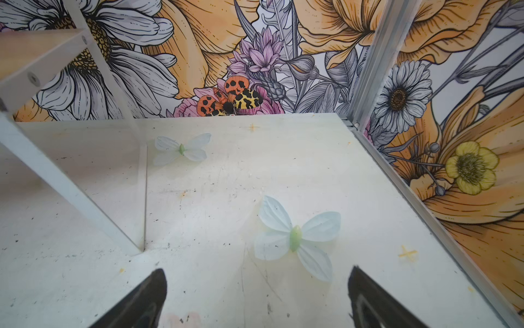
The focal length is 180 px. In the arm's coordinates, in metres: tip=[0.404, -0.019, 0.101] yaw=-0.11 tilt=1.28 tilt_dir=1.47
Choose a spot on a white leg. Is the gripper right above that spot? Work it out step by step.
White leg: pixel (99, 217)
Spot straight below the gripper: (255, 321)
Offset right in the picture ≈ -0.128 m
Offset up in the picture ≈ 0.052 m
Picture right, in the arm's axes = (cos(yaw), sin(yaw)) = (cos(-0.11), sin(-0.11)) = (0.994, -0.110)
Picture up, in the arm's axes = (-sin(yaw), cos(yaw)) = (0.110, 0.994)
Move = offset right × picture right + offset up × picture up = -0.128 × (0.994, -0.110) + 0.052 × (0.110, 0.994) = (-0.122, 0.066) m
New position = tip + move = (0.404, -0.019) + (-0.122, 0.066) = (0.282, 0.047) m
Length of the move = √((-0.122)² + 0.066²) = 0.139 m
Lined up (within 0.02 m)? 0.139 ≥ 0.02, so no
